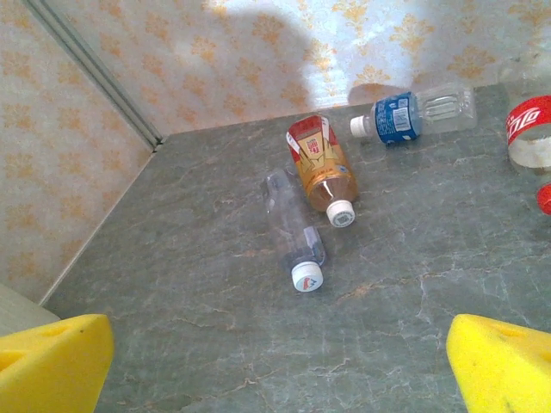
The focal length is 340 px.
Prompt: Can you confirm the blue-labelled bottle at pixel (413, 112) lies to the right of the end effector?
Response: Yes.

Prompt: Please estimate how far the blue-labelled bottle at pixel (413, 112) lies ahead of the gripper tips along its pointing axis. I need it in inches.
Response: ~14.6 in.

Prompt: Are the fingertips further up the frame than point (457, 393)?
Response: Yes.

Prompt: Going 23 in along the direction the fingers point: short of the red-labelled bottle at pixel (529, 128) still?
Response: No.

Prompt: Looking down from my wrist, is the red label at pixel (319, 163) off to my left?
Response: No.

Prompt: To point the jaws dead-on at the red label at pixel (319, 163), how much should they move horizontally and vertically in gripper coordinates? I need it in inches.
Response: Right 2.0 in, down 2.6 in.

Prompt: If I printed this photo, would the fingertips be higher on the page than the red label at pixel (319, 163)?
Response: No.

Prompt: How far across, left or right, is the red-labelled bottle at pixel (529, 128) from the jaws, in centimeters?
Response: Right 25.2 cm.

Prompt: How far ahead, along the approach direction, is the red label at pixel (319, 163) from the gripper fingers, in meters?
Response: ~0.331 m.

